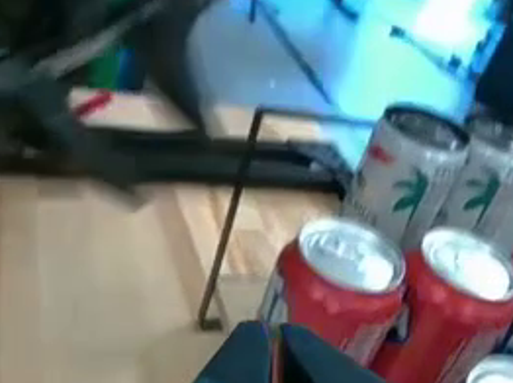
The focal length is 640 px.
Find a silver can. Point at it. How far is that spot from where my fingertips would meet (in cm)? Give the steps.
Where the fingertips would meet: pixel (286, 352), depth ≈ 10.9 cm
Silver can: pixel (414, 161), depth ≈ 36.4 cm
Forward = object depth - fingertip depth = 36.4 - 10.9 = 25.5 cm
Right of the fingertips ≈ 9.8 cm
Down from the fingertips ≈ -6.6 cm
Total distance = sqrt(forward^2 + right^2 + down^2) = sqrt(25.5^2 + 9.8^2 + (-6.6)^2) = 28.1 cm
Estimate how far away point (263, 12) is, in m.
3.932
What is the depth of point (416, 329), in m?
0.329
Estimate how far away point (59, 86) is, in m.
0.284
